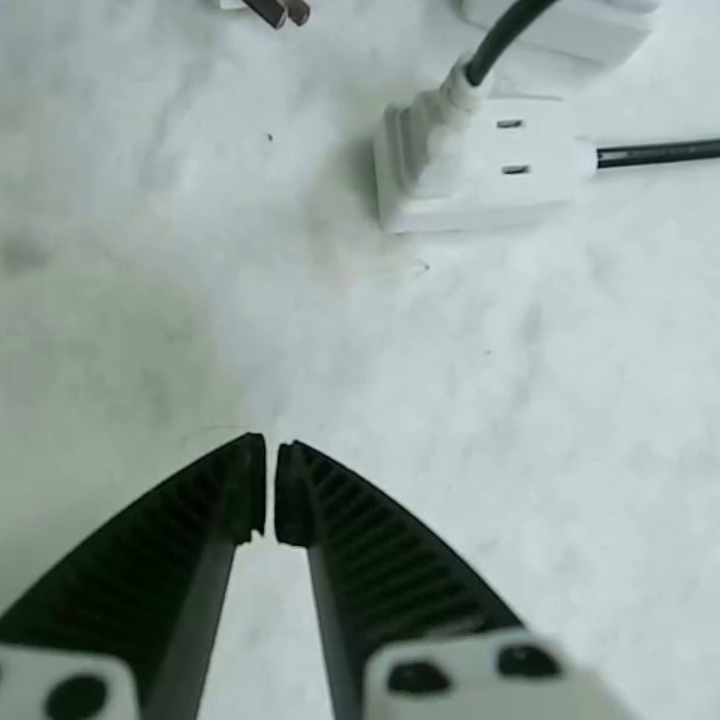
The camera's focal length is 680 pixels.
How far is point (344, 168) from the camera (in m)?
0.184
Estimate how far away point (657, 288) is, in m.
0.180
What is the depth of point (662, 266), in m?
0.181
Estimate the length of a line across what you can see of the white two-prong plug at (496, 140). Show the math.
Actual span ~ 5.1 cm
Opposite edges: (375, 153), (575, 133)
Span in the image = sqrt((575 - 375)**2 + (153 - 133)**2) = 201 px
